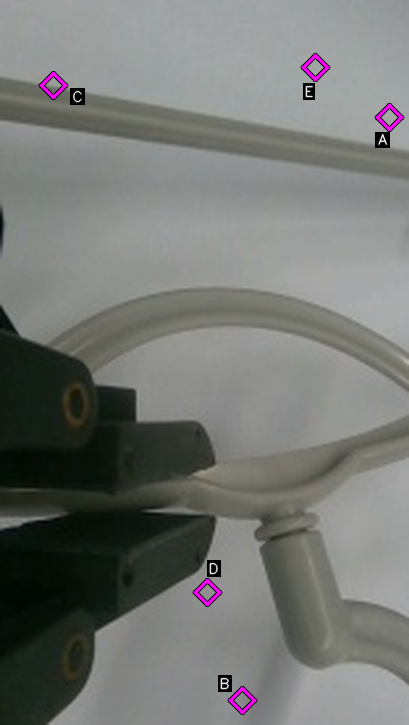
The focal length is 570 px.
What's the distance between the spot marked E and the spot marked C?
Around 10.1 centimetres, point to point.

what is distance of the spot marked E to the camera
About 23.1 centimetres from the camera.

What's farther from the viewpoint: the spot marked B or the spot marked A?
That would be the spot marked A.

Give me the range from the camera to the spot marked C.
It's 19.0 centimetres away.

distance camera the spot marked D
I'd say 16.0 centimetres.

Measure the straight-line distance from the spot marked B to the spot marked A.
Just about 21.8 centimetres.

